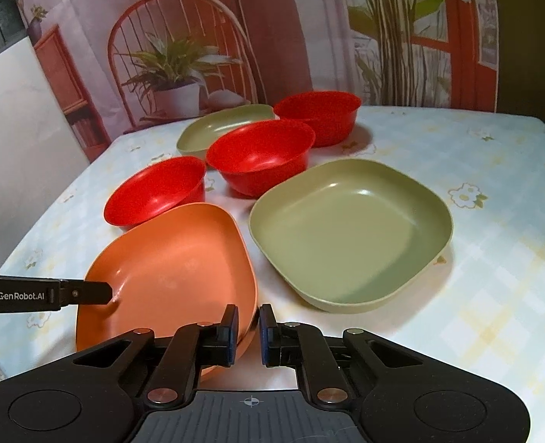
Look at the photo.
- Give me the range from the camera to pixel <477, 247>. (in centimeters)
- It's 20.1cm away.
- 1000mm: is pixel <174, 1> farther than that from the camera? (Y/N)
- N.
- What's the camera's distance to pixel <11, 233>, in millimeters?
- It's roughly 824mm from the lens.
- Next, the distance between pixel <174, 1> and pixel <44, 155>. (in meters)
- Roughly 0.848m.
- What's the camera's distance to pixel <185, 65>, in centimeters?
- It's 58.6cm away.
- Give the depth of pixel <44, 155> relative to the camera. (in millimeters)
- Estimated at 884mm.
